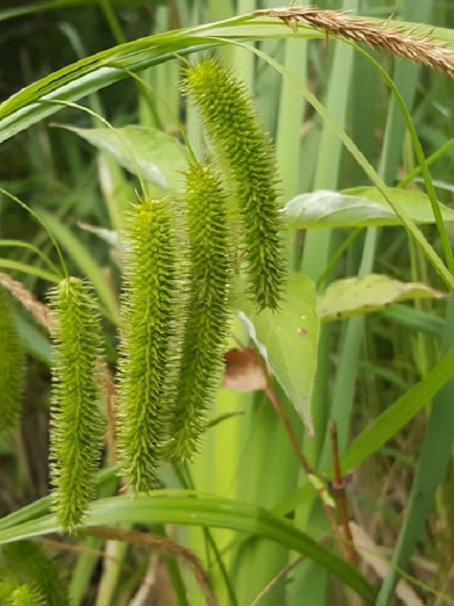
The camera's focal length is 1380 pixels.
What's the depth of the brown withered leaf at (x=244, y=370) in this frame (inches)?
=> About 12.4 inches
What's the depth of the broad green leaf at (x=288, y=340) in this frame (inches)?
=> About 10.4 inches
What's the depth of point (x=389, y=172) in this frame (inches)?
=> About 12.3 inches
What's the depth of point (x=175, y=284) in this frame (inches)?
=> About 9.0 inches
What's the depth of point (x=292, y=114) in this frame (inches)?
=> About 13.0 inches
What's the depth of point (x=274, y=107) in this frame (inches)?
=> About 13.6 inches
